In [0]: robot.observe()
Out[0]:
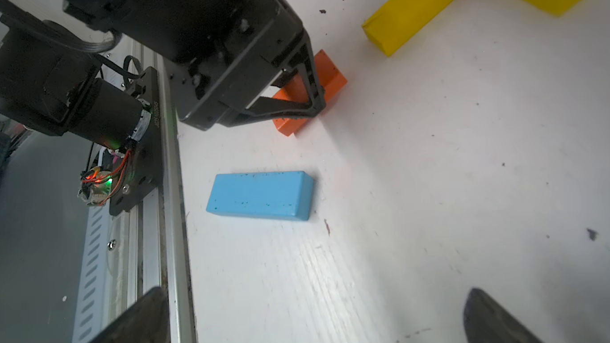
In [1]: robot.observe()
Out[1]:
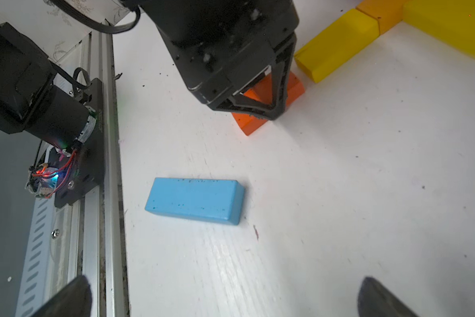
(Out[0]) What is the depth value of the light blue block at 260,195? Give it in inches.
8 inches
